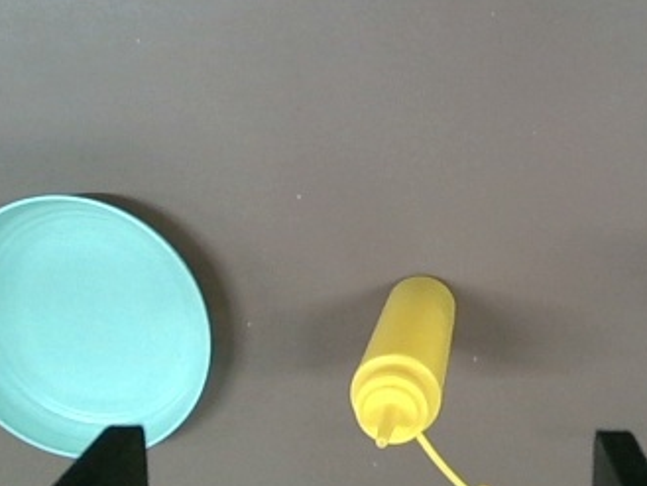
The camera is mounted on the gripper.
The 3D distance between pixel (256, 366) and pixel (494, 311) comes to 18 cm.
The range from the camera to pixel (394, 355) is 40 cm.
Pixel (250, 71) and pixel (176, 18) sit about 6 cm from each other.
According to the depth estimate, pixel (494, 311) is 52 cm from the camera.
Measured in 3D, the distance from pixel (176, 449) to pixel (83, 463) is 49 cm.
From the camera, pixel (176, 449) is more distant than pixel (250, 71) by 10 cm.
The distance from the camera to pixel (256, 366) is 57 cm.
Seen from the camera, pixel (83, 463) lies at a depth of 14 cm.
